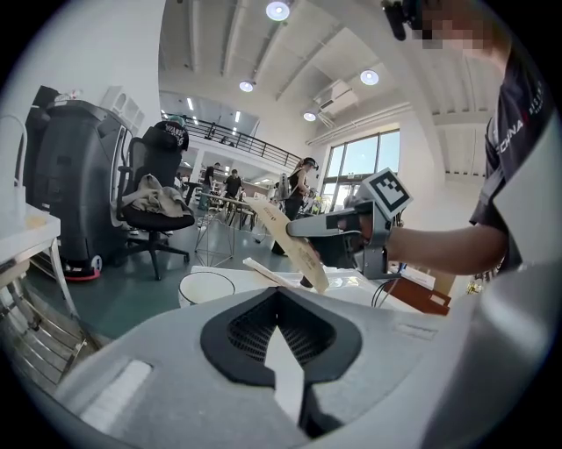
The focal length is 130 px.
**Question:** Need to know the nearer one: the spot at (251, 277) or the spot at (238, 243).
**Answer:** It's the spot at (251, 277).

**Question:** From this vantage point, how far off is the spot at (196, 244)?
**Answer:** Somewhere near 1.50m.

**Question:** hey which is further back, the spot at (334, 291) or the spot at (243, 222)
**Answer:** The more distant is the spot at (243, 222).

